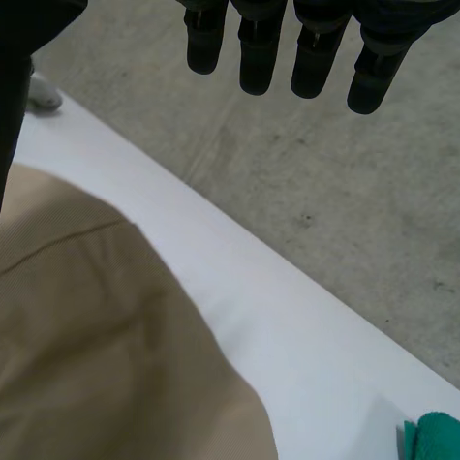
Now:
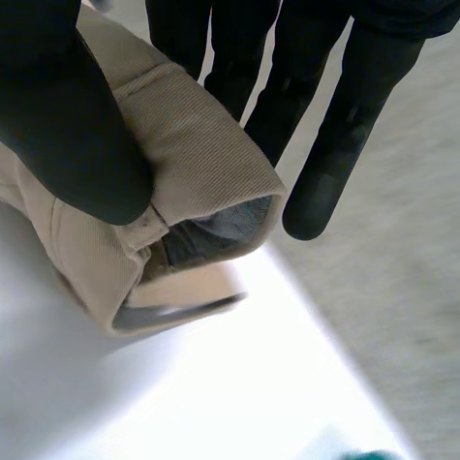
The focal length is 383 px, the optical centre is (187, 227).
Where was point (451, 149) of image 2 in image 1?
[403, 98]
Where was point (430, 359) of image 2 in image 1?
[450, 300]
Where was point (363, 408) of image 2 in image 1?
[404, 368]
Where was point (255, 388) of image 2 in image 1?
[298, 394]
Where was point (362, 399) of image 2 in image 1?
[400, 359]
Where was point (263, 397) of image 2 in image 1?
[308, 400]
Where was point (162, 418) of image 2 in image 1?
out of view
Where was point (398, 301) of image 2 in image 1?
[402, 255]
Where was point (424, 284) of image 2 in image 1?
[421, 231]
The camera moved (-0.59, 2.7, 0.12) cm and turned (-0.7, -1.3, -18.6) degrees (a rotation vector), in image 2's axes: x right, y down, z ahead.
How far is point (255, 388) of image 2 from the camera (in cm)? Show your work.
Match in image 1: (298, 394)
Lens distortion: small
With the camera's turn undone = (298, 394) rotated by (0.7, 1.3, 18.6) degrees = (248, 417)
Shift in y = 417 − 388 = 29 px
Pixels from centre = 417 − 227 = 190 px
Depth = (focal length × move down − pixels from centre × move ahead) / shift = (383 × 2.7 − 190 × 0.12) / 29 = (1034.1 − 22.8) / 29 = 1011.3 / 29 = 34.9 cm
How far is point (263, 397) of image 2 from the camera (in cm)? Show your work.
Match in image 1: (308, 400)
Lens distortion: small
With the camera's turn undone = (308, 400) rotated by (0.7, 1.3, 18.6) degrees = (256, 426)
Shift in y = 426 − 397 = 29 px
Pixels from centre = 426 − 227 = 199 px
Depth = (focal length × move down − pixels from centre × move ahead) / shift = (383 × 2.7 − 199 × 0.12) / 29 = (1034.1 − 23.88) / 29 = 1010.22 / 29 = 34.8 cm
